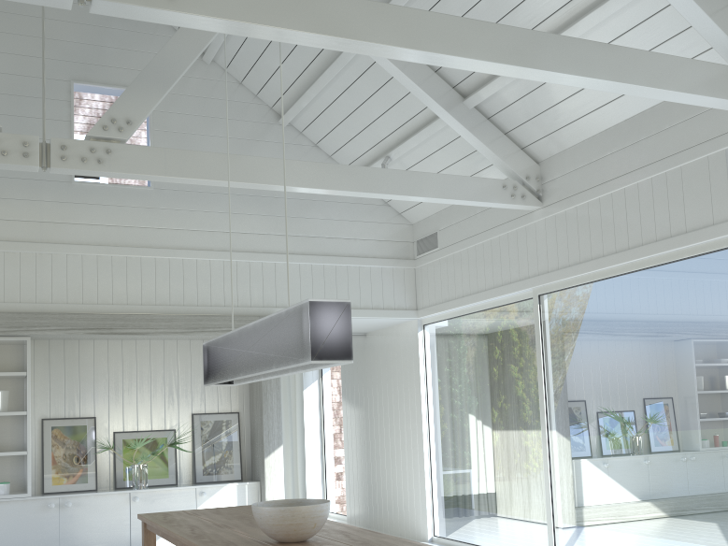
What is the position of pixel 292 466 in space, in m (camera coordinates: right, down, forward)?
(-0.84, 2.27, 9.50)

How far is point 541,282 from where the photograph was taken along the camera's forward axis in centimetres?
710

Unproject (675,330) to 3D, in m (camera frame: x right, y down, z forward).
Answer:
(2.16, 0.40, 5.78)

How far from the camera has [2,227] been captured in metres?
7.43

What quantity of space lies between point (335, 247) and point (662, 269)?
377 cm

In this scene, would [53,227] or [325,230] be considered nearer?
[53,227]

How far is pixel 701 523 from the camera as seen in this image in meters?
5.46

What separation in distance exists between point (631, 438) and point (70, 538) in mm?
4923

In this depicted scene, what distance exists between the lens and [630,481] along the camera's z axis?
6.07m

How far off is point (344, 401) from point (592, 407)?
4832 millimetres

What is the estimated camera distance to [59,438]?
24.9 ft

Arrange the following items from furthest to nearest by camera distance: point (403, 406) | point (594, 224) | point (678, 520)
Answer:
point (403, 406) > point (594, 224) > point (678, 520)

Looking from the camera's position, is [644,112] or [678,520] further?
[644,112]

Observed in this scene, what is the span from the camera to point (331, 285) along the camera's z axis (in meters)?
8.71

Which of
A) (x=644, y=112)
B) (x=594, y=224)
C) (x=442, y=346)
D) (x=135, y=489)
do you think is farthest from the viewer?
(x=442, y=346)

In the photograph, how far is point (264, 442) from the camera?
8010mm

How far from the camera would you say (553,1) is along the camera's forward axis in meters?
5.76

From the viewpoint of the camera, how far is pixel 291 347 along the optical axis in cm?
376

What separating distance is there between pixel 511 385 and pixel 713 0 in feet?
12.2

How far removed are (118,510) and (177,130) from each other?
3.74 meters

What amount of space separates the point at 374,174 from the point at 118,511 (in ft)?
12.9

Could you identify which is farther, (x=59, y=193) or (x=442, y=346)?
(x=442, y=346)

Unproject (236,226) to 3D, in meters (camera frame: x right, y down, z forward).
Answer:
(-1.29, -0.46, 8.38)
